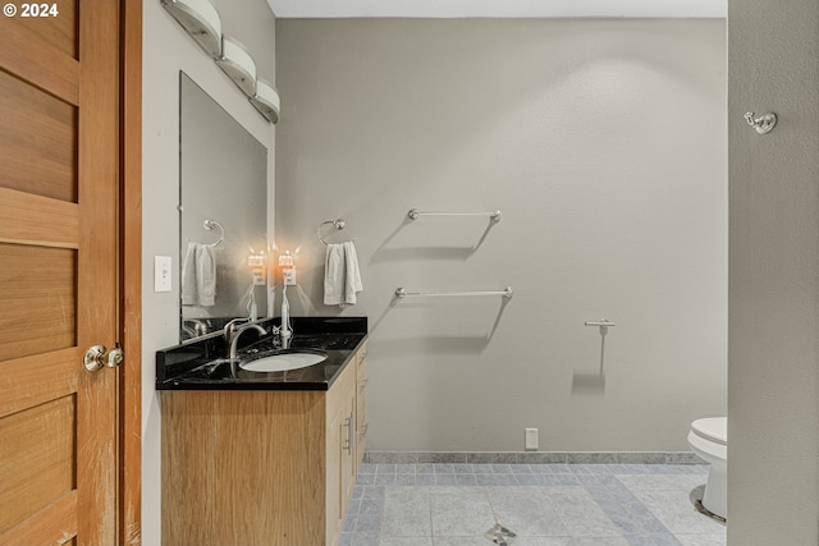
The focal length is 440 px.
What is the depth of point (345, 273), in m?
2.613
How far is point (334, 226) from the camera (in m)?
2.688
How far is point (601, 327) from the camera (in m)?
2.688
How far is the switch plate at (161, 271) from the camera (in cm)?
147.5
